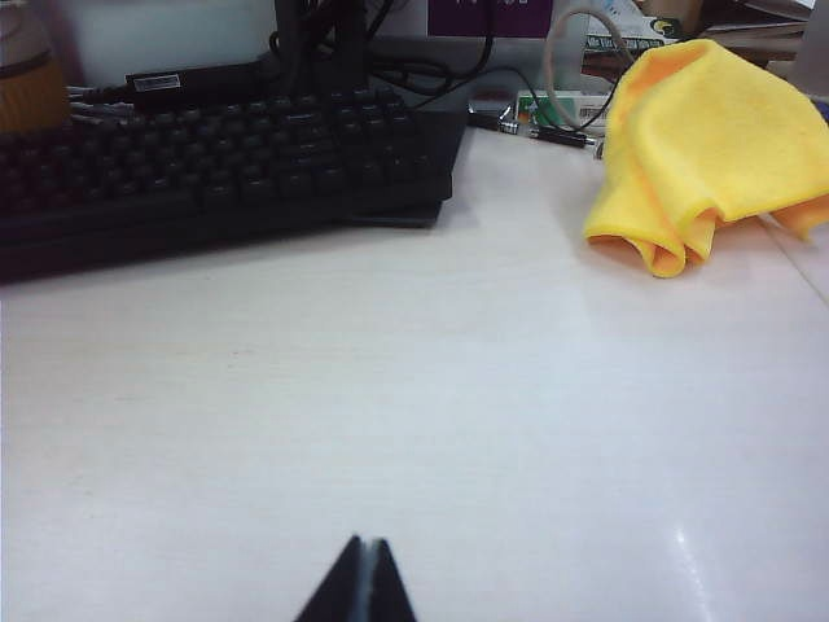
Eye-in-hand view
Query: Is the rag positioned to the left or right of the gripper in this frame?
Result: Easy: right.
Query: Estimate the straight-line distance from the gripper tips to the black keyboard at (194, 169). In millimeters, please.
Result: About 358 mm straight-line.
Query: What's the approach distance from the fingertips to the rag, in millimeters?
Result: Around 314 mm to go.
